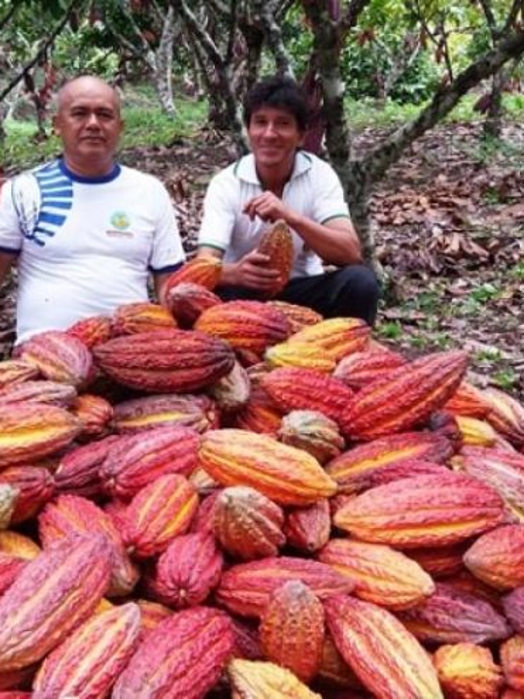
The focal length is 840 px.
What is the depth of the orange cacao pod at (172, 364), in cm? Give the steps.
Edge pixels: (93, 359), (236, 359)
Real span ≈ 28.6 cm
Span in pixels = 236 - 93 = 143 px
Distance = focal length * real span / span in pixels = 840 * 28.6 / 143 = 168.0 cm
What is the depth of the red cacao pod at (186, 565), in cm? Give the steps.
Edge pixels: (186, 533), (186, 608)
Real span ≈ 11.5 cm
Span in pixels = 608 - 533 = 75 px
Distance = focal length * real span / span in pixels = 840 * 11.5 / 75 = 128.8 cm
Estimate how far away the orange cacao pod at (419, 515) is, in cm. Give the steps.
Edge pixels: (333, 524), (503, 501)
Real span ≈ 27.8 cm
Span in pixels = sqrt((503 - 333)^2 + (524 - 501)^2) = 172 px
Distance = focal length * real span / span in pixels = 840 * 27.8 / 172 = 135.8 cm
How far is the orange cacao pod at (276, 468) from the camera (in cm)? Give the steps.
Edge pixels: (199, 445), (336, 491)
Real span ≈ 24.5 cm
Span in pixels = sqrt((336 - 199)^2 + (491 - 445)^2) = 145 px
Distance = focal length * real span / span in pixels = 840 * 24.5 / 145 = 141.9 cm
